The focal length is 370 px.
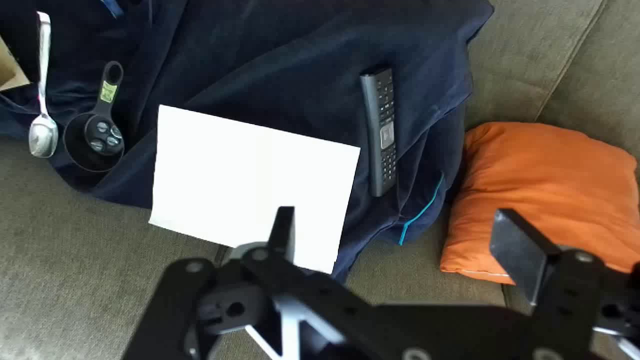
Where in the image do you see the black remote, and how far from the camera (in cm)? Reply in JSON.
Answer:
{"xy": [380, 132], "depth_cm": 51.0}

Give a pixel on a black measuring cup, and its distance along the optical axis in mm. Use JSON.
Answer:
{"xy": [94, 140], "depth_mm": 543}

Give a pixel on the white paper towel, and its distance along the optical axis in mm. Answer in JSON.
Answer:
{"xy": [255, 175], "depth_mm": 504}

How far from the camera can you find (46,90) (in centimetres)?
53.9

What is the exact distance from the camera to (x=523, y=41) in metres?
0.714

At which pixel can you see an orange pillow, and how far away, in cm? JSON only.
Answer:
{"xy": [545, 194], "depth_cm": 64.3}

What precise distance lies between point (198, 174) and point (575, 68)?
0.761m

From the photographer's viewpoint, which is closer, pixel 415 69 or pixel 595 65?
pixel 415 69

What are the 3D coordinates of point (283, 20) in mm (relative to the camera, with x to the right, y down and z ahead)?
(-52, -219, 499)

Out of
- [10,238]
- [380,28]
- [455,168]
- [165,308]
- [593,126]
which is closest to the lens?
[165,308]

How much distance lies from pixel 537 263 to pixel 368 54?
1.354 feet

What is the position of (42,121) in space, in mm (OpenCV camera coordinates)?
(-423, -91, 555)

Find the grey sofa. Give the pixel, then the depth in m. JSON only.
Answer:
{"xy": [90, 259], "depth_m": 0.562}

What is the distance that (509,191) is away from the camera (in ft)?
2.163

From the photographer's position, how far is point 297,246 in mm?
516

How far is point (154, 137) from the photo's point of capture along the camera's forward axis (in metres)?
0.526

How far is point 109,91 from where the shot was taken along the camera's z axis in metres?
0.505

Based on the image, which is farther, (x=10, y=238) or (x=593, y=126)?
(x=593, y=126)

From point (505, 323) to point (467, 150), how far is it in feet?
2.412

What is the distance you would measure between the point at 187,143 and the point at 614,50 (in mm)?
800

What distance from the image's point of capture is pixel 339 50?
0.482 m

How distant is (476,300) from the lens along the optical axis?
667 millimetres

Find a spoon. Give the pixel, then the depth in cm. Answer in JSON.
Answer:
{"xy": [43, 90], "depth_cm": 53.4}
